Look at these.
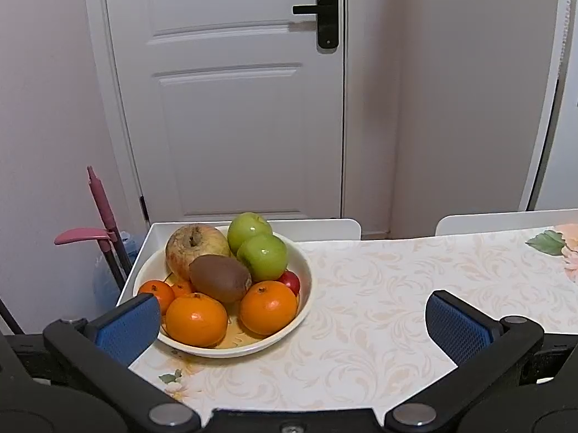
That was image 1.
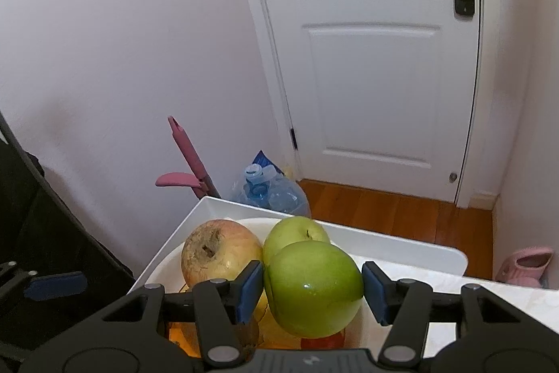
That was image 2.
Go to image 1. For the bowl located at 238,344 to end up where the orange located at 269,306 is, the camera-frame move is 32 millimeters to the right, 42 millimeters up and 8 millimeters back.
